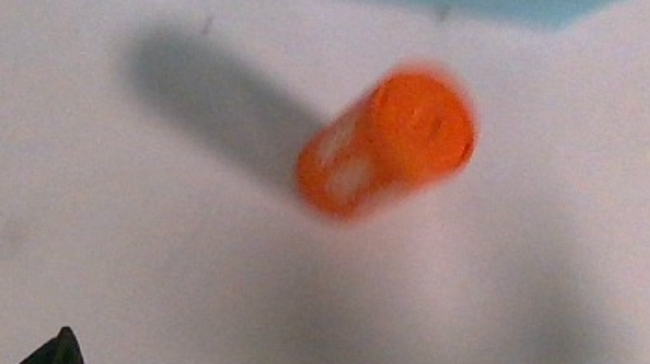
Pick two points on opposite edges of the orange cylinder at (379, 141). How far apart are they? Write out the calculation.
Actual span ≈ 4.1 cm
Edge pixels: (351, 106), (418, 187)
Apparent span = √((418 − 351)² + (187 − 106)²) = 105 px
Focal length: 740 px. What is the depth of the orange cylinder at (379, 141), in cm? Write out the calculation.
Distance = focal length × actual span / apparent span = 740 × 4.1 / 105 = 28.9 cm
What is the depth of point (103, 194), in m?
0.311
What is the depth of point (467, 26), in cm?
41.0
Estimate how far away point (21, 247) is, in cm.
29.3
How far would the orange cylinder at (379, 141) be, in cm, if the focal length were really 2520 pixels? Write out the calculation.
Distance = focal length × actual span / apparent span = 2520 × 4.1 / 105 = 98.4 cm
